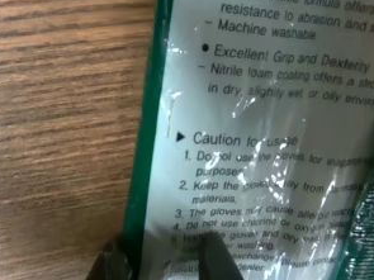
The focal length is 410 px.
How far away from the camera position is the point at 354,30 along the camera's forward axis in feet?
0.28

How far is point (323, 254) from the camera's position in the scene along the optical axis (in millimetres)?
105

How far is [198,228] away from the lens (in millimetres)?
95

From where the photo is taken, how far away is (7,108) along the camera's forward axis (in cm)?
8.2

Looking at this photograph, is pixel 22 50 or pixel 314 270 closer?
pixel 22 50

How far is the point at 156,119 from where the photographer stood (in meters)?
0.09

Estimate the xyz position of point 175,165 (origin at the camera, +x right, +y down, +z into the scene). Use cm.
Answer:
(-0.3, 0.5, 8.8)

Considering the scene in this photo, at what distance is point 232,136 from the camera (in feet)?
0.29

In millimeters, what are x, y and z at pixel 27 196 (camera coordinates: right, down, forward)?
(-35, 12, 90)

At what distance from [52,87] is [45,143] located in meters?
0.01

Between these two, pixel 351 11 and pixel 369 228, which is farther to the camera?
pixel 369 228

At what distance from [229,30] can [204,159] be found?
27 millimetres

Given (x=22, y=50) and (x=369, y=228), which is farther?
(x=369, y=228)

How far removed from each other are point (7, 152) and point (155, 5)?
0.04m

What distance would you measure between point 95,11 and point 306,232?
0.07m

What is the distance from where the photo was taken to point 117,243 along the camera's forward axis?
94 millimetres

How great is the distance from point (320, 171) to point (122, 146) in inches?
1.78

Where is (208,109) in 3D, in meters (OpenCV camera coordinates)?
(0.004, -0.006, 0.085)

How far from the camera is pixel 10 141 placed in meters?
0.08

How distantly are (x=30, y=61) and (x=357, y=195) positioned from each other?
0.08 meters

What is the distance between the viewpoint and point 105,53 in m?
0.08
